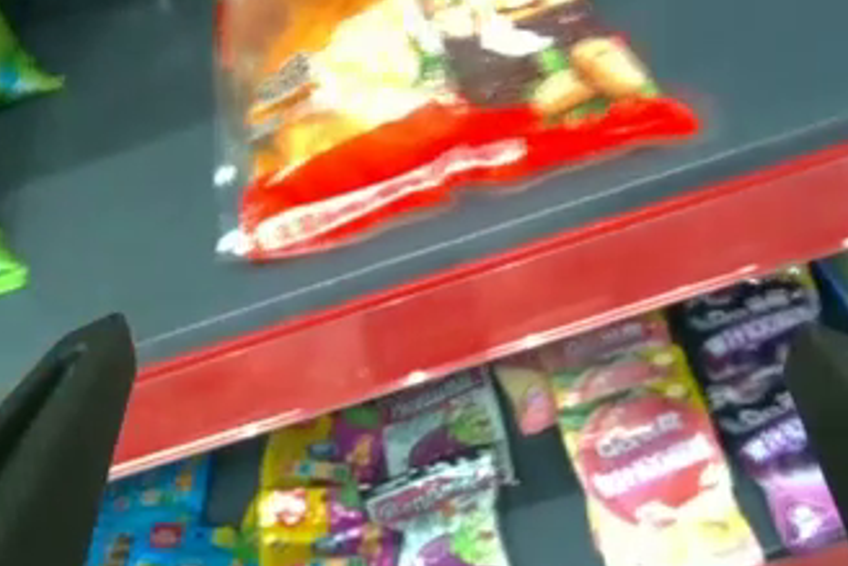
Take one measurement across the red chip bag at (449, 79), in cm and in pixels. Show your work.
Real span ≈ 16.3 cm
Opposite edges: (223, 83), (647, 76)
Span in pixels = √((647 − 223)² + (83 − 76)²) = 424 px
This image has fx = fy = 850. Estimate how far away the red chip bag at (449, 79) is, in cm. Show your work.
Depth = focal length × real span ÷ span in pixels = 850 × 16.3 ÷ 424 = 32.7 cm
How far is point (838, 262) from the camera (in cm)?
70.8
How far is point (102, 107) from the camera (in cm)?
43.4
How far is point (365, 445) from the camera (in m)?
0.748
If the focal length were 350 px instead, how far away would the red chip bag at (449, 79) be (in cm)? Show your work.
Depth = focal length × real span ÷ span in pixels = 350 × 16.3 ÷ 424 = 13.5 cm
